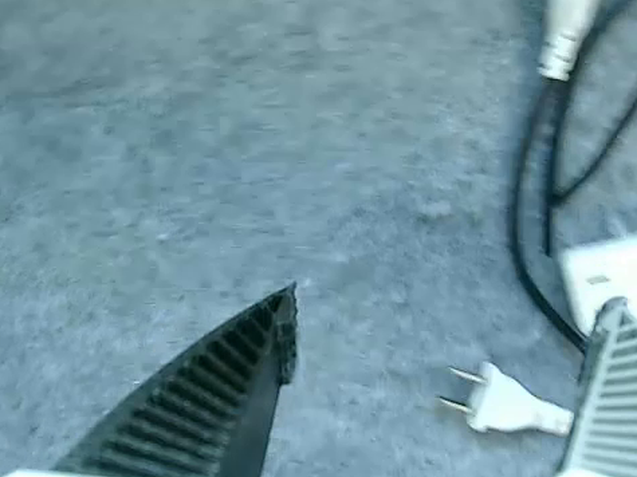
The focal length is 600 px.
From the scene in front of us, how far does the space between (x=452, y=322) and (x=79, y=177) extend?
160 millimetres

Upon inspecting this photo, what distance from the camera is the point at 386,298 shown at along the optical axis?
23.6 centimetres

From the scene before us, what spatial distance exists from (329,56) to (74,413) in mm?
181

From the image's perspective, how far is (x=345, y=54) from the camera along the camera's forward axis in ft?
0.75

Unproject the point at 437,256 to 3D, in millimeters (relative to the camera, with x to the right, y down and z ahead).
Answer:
(46, 7, 232)

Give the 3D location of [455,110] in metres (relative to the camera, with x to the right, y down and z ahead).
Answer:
(0.051, -0.048, 0.226)

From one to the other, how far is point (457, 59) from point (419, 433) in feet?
0.47

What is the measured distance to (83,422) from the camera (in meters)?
0.26

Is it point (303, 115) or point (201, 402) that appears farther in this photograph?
point (303, 115)

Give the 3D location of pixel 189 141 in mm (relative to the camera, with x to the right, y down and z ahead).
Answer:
(-51, -39, 241)

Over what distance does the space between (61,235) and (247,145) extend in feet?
0.28

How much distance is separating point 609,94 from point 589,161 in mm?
25

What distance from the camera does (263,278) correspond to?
0.793ft

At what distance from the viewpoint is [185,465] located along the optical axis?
0.283 ft

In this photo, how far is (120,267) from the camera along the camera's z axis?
0.25 meters

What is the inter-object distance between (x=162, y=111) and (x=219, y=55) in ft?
0.10

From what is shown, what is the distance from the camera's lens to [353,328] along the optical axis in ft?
0.78

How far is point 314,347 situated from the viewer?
0.793 ft

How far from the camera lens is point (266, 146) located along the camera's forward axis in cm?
23.7

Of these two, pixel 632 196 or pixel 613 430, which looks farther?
pixel 632 196
